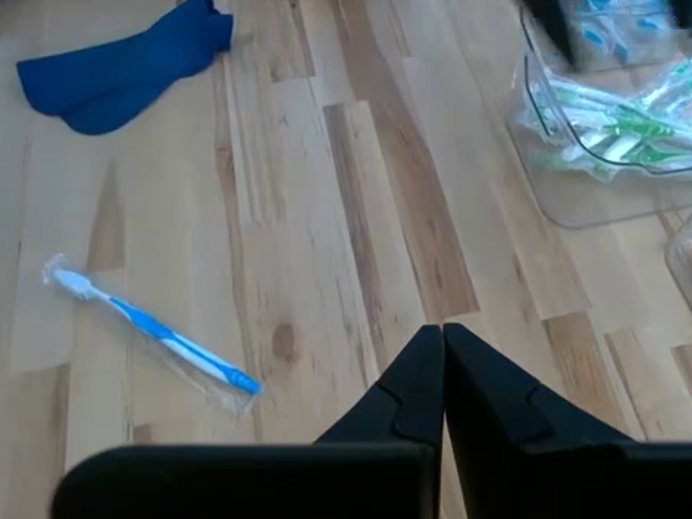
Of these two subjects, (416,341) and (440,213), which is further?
(440,213)

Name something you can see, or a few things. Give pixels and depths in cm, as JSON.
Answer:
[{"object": "toothbrush", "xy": [150, 325], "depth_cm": 37.5}]

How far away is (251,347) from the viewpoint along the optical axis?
1.207 feet

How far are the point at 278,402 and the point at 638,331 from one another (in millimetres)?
279

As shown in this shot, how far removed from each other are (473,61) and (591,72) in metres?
0.121

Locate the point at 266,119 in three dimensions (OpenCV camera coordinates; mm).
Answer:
(-73, -132, 461)

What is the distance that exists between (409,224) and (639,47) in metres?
0.318

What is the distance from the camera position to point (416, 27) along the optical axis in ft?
1.645

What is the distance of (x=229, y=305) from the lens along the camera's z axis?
1.259 ft

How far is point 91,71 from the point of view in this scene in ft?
1.572

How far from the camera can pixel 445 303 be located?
14.54 inches

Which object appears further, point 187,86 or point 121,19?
point 121,19

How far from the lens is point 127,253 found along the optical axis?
410 millimetres

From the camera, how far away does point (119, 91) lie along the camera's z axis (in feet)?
1.556

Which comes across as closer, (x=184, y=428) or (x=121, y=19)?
(x=184, y=428)

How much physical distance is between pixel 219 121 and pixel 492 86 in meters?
0.268

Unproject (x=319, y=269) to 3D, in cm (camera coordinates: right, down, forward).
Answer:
(-2.0, 0.8, 39.1)

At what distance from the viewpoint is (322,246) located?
399 mm
